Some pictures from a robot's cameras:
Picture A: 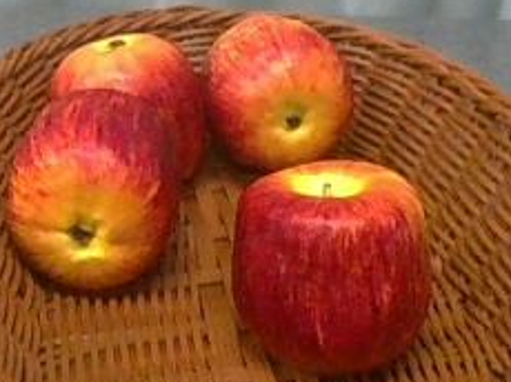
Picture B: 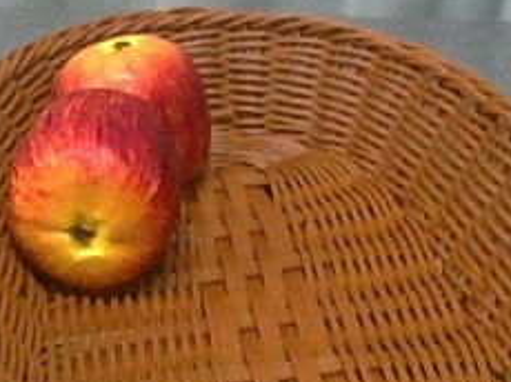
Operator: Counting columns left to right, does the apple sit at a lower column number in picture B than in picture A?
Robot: Yes.
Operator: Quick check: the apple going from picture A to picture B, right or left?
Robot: Left.
